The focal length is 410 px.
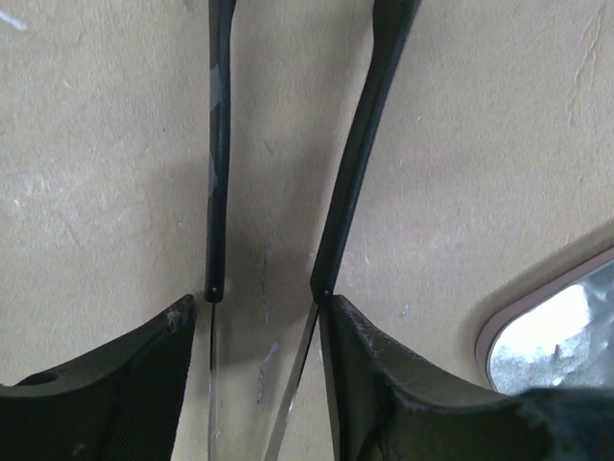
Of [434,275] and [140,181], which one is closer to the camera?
[140,181]

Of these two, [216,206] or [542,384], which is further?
[542,384]

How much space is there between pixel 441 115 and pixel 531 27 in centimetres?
4.5

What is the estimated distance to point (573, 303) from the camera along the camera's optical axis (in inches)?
7.05

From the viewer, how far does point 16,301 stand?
138 millimetres

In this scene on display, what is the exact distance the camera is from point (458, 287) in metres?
0.17

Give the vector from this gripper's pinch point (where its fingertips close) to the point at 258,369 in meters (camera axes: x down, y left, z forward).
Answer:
(0.029, 0.005, 0.015)

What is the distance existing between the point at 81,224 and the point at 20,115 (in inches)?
1.52

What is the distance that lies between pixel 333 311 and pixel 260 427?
0.07 meters

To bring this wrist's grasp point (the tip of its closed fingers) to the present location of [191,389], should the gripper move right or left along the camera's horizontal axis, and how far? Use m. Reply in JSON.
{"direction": "left", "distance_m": 0.031}

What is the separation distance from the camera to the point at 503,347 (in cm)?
17.7

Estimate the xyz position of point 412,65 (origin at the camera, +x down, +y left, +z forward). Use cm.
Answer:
(-5.8, -3.7, 14.8)

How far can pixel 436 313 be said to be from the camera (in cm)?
17.2

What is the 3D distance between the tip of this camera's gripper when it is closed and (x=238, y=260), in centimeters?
1.9

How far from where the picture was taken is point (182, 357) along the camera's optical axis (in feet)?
0.41

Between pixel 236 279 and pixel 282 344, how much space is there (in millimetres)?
33

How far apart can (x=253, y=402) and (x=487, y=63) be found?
0.16 meters

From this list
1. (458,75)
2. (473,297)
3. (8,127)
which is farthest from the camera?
(473,297)

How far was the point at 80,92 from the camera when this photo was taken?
0.13m

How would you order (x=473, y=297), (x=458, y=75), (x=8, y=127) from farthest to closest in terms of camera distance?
(x=473, y=297), (x=458, y=75), (x=8, y=127)

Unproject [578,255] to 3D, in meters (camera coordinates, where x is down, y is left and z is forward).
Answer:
(0.011, -0.116, 0.179)

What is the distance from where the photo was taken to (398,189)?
15.7 centimetres

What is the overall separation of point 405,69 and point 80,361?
13.4 cm

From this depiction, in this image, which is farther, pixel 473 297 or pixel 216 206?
pixel 473 297

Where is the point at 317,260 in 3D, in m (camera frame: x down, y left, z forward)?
(0.011, -0.004, 0.156)

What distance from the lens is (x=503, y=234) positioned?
0.559 feet

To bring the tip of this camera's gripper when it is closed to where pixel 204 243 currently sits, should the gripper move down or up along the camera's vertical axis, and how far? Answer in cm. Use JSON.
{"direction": "up", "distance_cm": 2.2}
